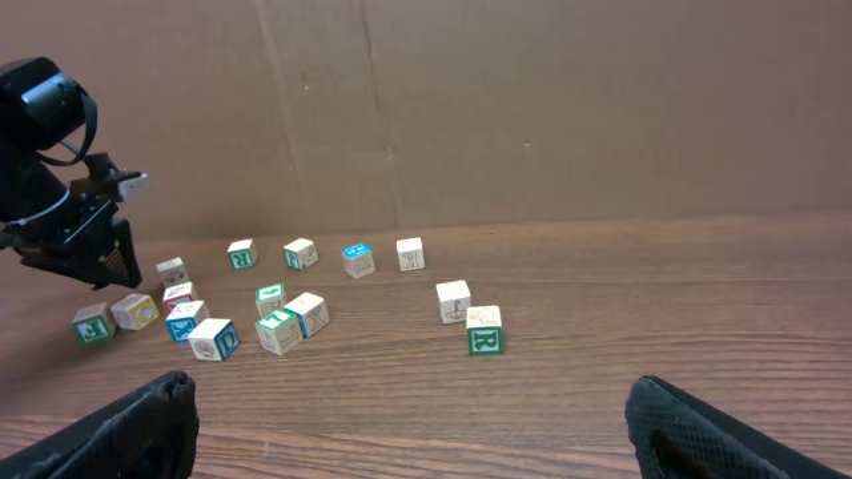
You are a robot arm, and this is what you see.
What does the teal-lettered cube at x=483, y=314 measure across?
Answer: 1.2 inches
